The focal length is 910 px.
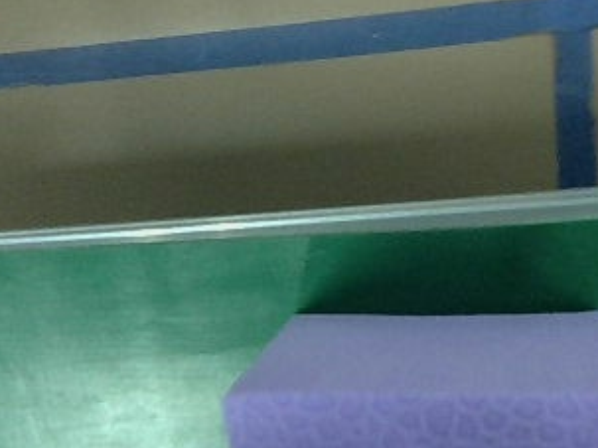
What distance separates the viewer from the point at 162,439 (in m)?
0.197

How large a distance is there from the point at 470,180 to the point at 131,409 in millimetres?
106

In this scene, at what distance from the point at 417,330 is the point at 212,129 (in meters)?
0.118

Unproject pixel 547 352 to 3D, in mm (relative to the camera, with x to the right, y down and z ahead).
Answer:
(40, 21, 144)

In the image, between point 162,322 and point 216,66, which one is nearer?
point 162,322

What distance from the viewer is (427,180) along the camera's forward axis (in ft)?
0.804

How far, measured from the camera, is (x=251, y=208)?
0.849 ft

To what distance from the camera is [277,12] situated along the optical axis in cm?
25.0

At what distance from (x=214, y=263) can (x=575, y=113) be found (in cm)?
10.6

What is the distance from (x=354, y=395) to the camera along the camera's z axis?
0.434 ft

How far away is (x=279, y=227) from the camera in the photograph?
18.4cm

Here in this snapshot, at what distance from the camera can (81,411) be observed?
201 mm

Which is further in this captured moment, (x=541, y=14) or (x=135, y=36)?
(x=135, y=36)

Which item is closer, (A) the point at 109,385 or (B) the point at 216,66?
(A) the point at 109,385

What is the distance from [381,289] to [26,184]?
0.137 meters

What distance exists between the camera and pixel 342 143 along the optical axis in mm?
250

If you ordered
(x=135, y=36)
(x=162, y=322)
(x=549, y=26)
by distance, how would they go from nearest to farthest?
1. (x=162, y=322)
2. (x=549, y=26)
3. (x=135, y=36)

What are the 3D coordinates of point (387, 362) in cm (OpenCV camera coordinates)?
(1.4, 2.2, 14.5)

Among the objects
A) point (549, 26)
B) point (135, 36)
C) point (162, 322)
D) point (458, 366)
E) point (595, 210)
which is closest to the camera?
point (458, 366)

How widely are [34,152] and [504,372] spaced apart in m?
0.179

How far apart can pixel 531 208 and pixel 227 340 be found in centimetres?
6.7

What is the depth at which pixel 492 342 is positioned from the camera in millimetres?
150

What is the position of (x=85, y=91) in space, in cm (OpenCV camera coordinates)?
(-6.0, -3.7, 26.6)
